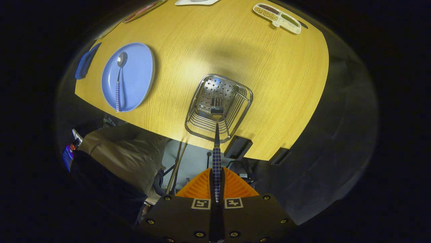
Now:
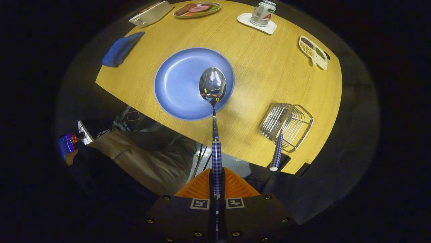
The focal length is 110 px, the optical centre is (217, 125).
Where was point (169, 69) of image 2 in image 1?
[112, 70]
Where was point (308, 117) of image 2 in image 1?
[273, 89]
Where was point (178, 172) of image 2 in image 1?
[140, 157]
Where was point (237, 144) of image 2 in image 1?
[177, 128]
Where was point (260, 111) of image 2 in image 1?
[193, 89]
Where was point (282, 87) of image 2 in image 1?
[221, 55]
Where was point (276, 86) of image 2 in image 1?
[212, 56]
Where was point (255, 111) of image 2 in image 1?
[187, 90]
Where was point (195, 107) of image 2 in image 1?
[131, 98]
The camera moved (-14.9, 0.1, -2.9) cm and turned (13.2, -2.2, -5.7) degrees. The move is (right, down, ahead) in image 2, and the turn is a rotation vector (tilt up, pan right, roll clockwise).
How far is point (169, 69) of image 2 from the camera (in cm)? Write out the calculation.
Match in image 1: (112, 70)
Lens distortion: too large to triangulate
Depth by eye ≈ 23.2 cm
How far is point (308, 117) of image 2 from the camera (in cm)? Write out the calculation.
Match in image 1: (273, 89)
Lens distortion: too large to triangulate
Depth by eye ≈ 26.5 cm
